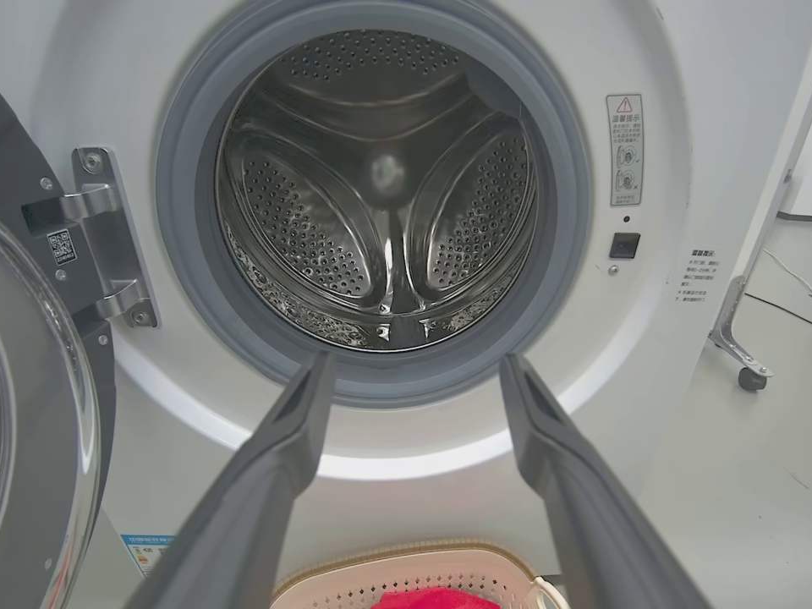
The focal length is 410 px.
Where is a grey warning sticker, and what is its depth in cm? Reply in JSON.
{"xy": [625, 104], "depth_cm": 26.1}
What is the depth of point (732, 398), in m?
0.990
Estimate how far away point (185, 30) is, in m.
0.223
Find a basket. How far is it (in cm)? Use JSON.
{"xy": [475, 567], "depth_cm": 39.6}
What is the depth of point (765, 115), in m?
0.245
